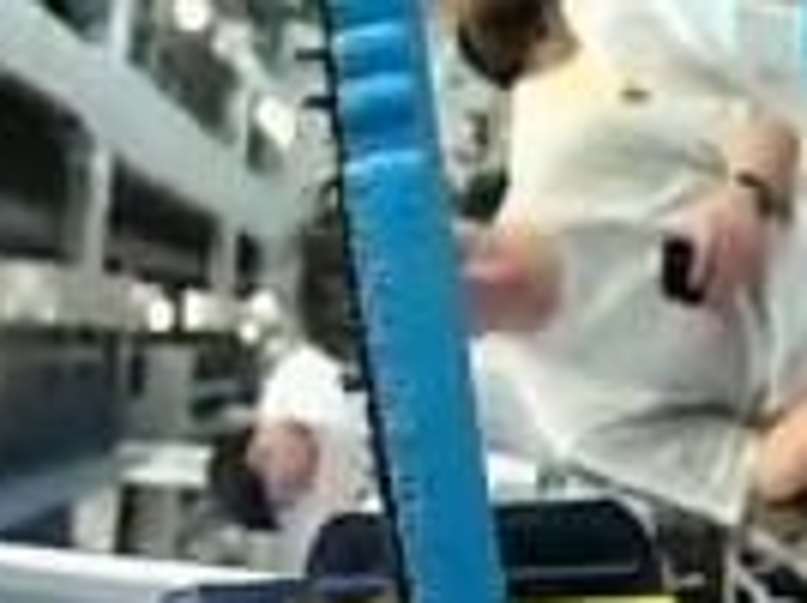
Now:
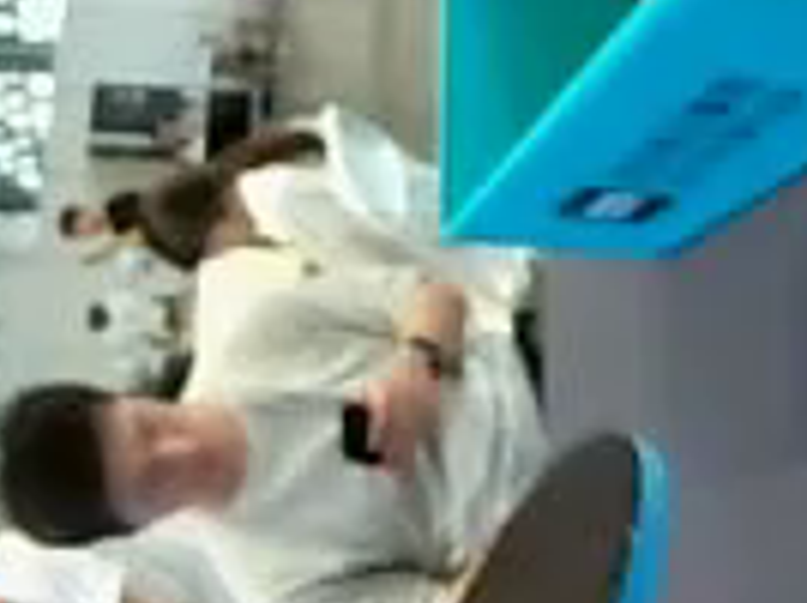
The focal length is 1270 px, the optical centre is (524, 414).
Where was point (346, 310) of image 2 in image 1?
[672, 139]
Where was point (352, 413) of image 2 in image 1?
[674, 247]
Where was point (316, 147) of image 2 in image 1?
out of view
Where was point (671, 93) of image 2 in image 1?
out of view
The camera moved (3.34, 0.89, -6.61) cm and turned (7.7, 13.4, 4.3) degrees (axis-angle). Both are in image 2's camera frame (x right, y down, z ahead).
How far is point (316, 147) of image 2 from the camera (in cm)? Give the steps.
Same point in image 1: out of view, so can't triangulate
Depth ≈ 231.8 cm
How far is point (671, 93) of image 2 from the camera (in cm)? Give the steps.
Same point in image 1: out of view, so can't triangulate
Depth ≈ 51.6 cm
